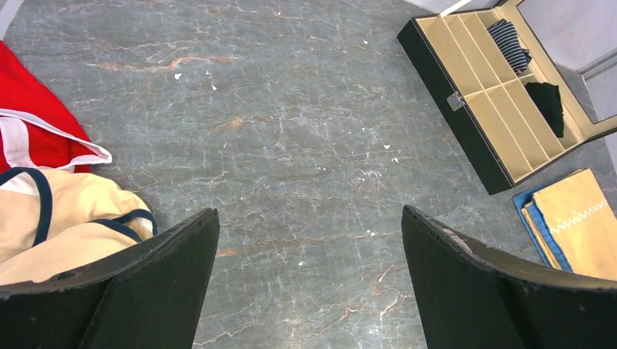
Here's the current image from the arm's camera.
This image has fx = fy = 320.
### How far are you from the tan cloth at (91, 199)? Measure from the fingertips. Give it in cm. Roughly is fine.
26 cm.

